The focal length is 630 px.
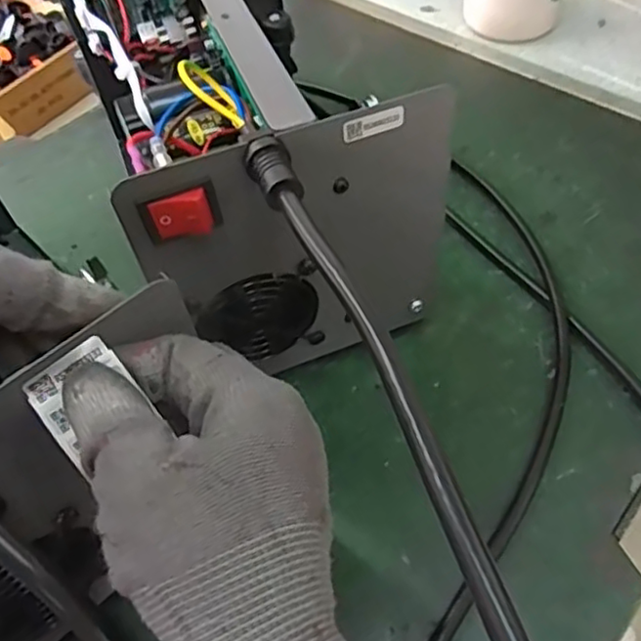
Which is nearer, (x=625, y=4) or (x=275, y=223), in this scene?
(x=275, y=223)

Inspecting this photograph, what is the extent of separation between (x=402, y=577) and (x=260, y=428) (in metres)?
0.18

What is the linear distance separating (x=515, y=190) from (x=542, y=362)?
0.522 ft

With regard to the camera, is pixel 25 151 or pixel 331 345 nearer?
pixel 331 345

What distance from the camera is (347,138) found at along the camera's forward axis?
0.27 m

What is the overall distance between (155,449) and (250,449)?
0.03 m

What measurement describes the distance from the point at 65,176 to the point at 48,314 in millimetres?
380

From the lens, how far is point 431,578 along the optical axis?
1.045 ft

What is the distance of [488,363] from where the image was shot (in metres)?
0.40

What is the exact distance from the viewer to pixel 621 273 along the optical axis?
0.43m

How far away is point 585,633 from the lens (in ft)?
0.97

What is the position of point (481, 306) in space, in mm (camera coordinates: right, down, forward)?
(108, -9, 421)

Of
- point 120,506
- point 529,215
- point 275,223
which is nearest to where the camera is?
point 120,506

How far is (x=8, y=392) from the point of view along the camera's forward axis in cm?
19.8

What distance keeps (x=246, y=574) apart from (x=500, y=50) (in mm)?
597

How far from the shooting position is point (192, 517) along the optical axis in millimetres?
162

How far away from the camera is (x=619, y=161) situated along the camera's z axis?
50.0cm

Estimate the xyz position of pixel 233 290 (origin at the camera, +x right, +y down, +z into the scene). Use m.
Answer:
(-0.043, -0.015, 0.318)

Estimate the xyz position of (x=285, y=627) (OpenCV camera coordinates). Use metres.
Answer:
(-0.009, 0.079, 0.161)

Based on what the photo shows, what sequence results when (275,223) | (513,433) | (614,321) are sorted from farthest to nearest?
(614,321), (513,433), (275,223)

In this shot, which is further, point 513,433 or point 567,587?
point 513,433

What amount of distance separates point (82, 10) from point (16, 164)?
0.17 m

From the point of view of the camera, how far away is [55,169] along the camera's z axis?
0.54 m
